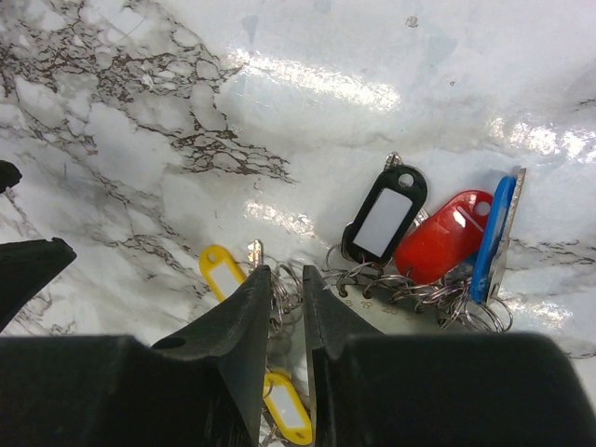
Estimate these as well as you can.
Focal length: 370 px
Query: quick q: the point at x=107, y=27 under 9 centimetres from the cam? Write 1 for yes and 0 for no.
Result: 0
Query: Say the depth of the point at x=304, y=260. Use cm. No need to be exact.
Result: 18 centimetres
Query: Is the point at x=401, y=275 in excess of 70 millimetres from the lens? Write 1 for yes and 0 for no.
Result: 1
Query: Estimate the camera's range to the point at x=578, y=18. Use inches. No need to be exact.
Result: 5 inches
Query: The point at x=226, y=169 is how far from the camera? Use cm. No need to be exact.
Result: 18 centimetres
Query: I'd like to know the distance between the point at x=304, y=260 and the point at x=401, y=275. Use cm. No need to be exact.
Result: 5 centimetres
